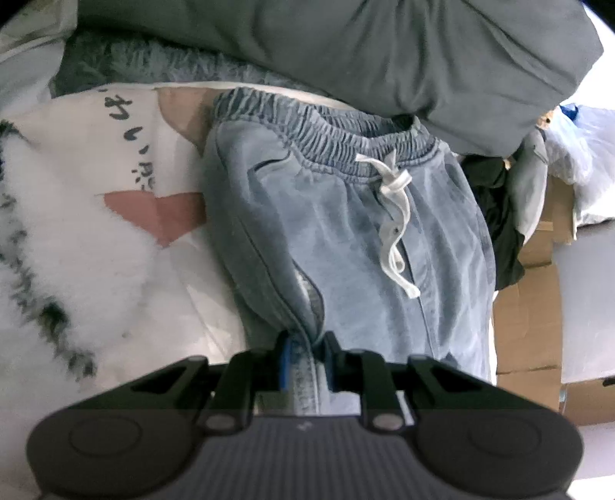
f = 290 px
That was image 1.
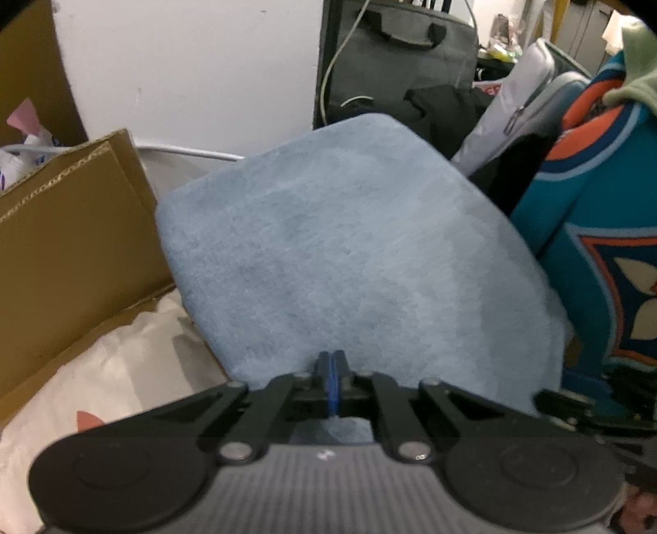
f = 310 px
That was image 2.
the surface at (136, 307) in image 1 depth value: 9.7 cm
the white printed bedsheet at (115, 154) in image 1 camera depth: 10.9 cm
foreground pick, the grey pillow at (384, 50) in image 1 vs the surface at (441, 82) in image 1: The grey pillow at (384, 50) in image 1
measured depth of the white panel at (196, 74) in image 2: 20.8 cm
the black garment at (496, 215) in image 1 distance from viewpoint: 40.2 cm
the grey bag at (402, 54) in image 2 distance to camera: 43.4 cm
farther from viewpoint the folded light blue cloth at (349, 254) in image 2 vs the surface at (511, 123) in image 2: The surface at (511, 123) in image 2
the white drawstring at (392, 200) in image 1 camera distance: 24.3 cm
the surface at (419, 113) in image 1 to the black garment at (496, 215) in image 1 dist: 22.9 cm
